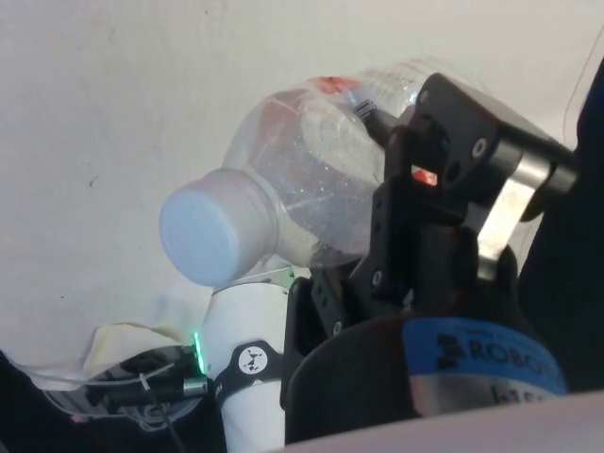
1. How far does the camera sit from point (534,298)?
103.8 cm.
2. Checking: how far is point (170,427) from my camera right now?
103.9 cm.
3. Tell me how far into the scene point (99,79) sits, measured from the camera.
51.8 cm.
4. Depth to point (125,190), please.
62.7 cm.
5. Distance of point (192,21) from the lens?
49.6 cm.
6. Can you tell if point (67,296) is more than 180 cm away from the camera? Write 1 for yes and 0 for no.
0
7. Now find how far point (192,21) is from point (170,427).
77.1 cm.
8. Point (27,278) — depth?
70.2 cm.
